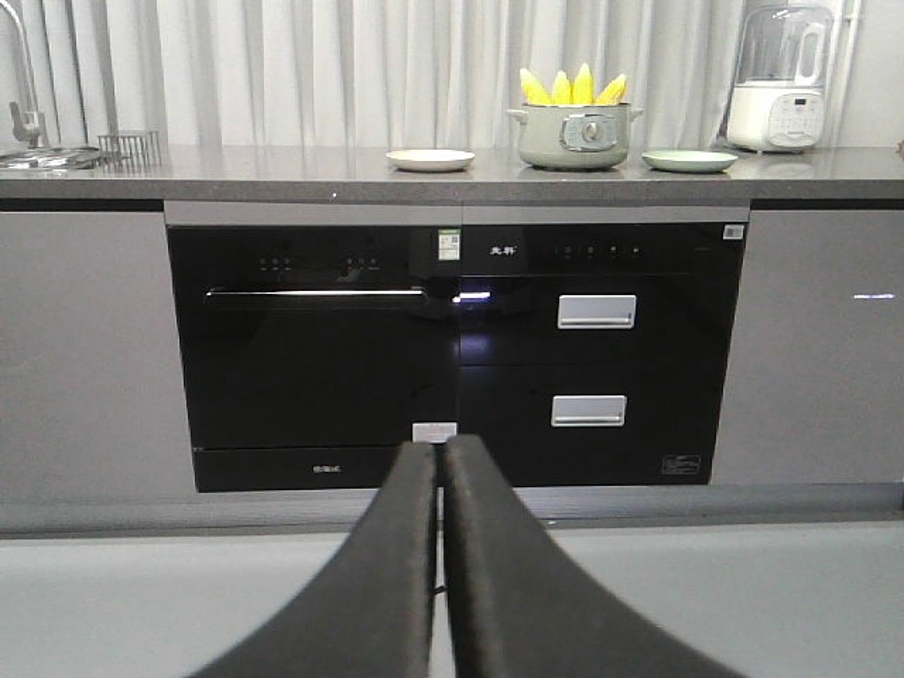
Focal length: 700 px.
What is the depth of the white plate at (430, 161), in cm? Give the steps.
Physical size: about 17.8 cm
Endpoints: (389, 161), (472, 161)
Size in the image = 472 - 389 = 83 px
Distance = focal length * physical size / size in the image = 700 * 17.8 / 83 = 150.1 cm
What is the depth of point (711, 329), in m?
1.518
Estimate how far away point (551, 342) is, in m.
1.513
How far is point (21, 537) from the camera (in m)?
1.604
